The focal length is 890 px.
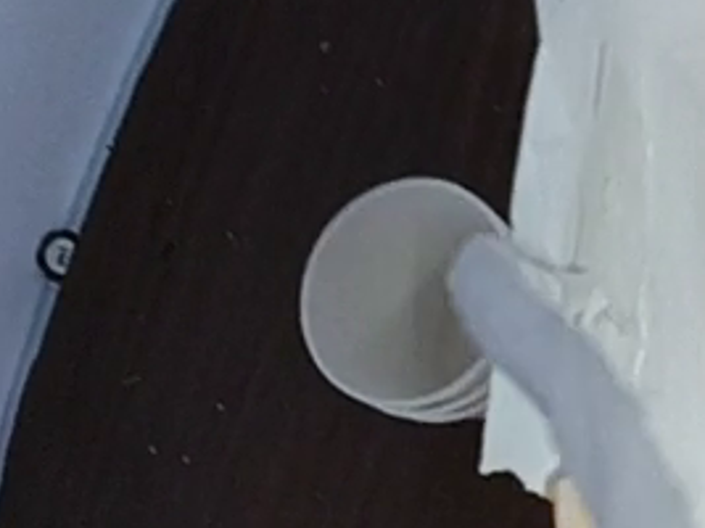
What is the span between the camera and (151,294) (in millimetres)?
585

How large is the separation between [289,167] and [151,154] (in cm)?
12.4

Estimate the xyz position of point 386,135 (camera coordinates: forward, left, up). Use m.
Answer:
(0.528, -0.020, 0.076)

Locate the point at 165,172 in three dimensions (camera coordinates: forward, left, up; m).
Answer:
(0.611, 0.131, 0.061)

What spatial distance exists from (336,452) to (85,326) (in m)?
0.224

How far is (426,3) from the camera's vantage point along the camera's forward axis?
0.541 metres

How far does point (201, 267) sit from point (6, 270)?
17.3cm

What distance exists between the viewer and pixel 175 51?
64.3 centimetres

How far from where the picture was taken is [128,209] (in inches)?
24.36

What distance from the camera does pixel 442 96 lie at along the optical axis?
51.6 cm

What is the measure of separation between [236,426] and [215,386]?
30 millimetres

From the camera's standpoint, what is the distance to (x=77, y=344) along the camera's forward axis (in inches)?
23.95

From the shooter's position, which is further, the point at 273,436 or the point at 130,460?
the point at 130,460

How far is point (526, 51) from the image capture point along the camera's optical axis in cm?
49.6

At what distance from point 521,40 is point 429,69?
0.195 ft

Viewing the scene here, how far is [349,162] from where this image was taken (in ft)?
1.756

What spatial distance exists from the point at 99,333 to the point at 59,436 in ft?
0.254

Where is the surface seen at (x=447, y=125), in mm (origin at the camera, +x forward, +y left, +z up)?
(509, -55, 80)

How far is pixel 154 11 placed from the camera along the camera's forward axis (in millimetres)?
686

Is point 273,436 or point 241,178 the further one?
point 241,178
